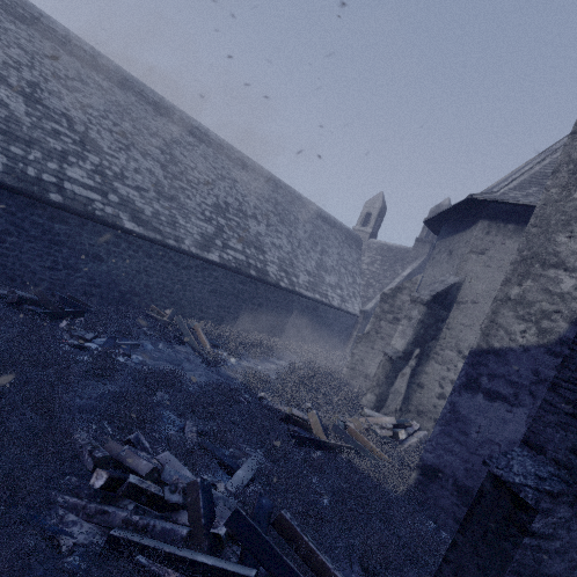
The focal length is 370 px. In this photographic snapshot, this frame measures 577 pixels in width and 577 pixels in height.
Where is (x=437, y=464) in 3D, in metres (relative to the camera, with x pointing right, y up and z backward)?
(2.67, -3.19, -6.61)

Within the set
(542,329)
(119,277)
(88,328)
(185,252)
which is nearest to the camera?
(542,329)

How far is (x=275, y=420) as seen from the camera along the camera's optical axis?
24.7 feet

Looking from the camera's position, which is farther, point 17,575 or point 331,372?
point 331,372

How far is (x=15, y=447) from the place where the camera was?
3602 millimetres

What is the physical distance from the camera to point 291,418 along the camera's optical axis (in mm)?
7495

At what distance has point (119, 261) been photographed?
11838 millimetres

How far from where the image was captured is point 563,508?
295 cm

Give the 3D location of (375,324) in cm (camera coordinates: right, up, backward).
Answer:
(338, -148, -1469)

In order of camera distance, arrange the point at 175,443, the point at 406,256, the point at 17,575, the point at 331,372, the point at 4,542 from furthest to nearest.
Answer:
the point at 406,256 → the point at 331,372 → the point at 175,443 → the point at 4,542 → the point at 17,575

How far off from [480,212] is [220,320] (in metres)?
10.1

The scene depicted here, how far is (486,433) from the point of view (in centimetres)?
632

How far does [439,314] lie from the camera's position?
11.1 meters

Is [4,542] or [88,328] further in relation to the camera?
[88,328]

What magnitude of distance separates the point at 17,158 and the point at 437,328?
12.6 m

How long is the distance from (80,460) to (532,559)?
4.52 m

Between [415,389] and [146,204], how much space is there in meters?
10.8

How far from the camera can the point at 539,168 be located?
11514mm

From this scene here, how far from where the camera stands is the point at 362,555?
4420 millimetres

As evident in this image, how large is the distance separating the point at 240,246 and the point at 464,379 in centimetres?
1150

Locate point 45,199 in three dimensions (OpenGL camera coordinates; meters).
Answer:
(-6.52, 2.35, -9.79)

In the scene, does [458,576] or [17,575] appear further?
[458,576]

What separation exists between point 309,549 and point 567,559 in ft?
7.45
